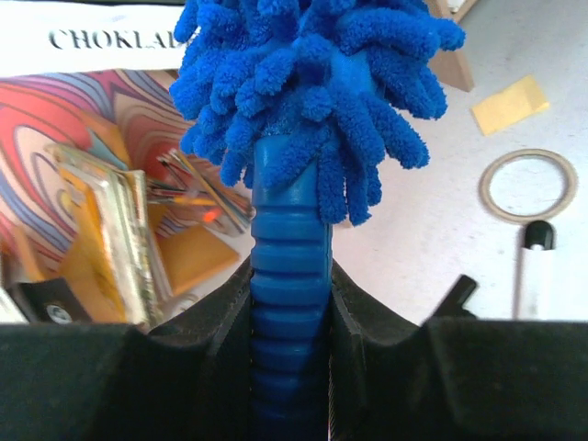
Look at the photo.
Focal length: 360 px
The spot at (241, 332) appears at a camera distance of 9.0 centimeters.
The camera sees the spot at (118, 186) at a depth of 40.4 centimeters.
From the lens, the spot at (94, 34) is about 21.1 centimeters away.
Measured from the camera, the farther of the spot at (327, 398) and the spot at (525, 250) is the spot at (525, 250).
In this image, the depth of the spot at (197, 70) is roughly 10.0 centimeters.
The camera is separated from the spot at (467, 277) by 41.2 centimeters.
